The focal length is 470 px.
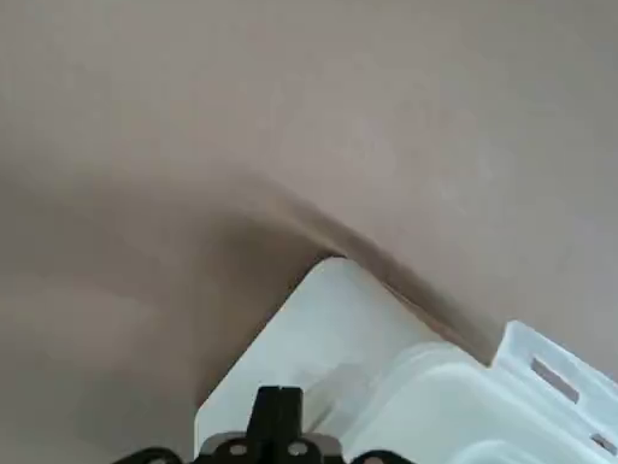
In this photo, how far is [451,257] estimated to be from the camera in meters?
0.274

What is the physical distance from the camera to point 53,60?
19.0 centimetres

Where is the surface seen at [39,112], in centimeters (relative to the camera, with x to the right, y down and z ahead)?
(-11.1, -4.9, 19.4)

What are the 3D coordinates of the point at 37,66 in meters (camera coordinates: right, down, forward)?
(-0.108, -0.066, 0.189)

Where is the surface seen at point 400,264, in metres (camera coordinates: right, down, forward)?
(0.052, 0.019, 0.266)

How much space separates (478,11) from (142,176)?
177 mm

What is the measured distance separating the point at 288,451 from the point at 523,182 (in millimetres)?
223

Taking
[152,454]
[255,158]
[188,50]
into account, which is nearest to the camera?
[152,454]

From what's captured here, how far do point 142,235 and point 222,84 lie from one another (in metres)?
0.079

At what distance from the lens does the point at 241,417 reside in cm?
20.8

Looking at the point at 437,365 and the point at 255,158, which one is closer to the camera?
the point at 437,365

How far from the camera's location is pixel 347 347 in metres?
0.179

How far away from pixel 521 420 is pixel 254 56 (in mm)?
177

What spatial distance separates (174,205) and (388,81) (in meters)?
0.118

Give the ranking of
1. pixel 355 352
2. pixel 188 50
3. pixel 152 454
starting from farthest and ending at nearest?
pixel 188 50 → pixel 355 352 → pixel 152 454

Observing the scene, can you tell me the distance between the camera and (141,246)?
0.223 meters

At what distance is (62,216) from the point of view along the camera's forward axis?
0.685 feet

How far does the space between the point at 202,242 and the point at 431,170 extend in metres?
0.125

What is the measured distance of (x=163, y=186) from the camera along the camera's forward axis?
21.7 centimetres

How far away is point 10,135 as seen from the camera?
0.194m

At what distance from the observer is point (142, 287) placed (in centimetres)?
22.9

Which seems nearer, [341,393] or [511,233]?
[341,393]

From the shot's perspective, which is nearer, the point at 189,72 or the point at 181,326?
the point at 189,72
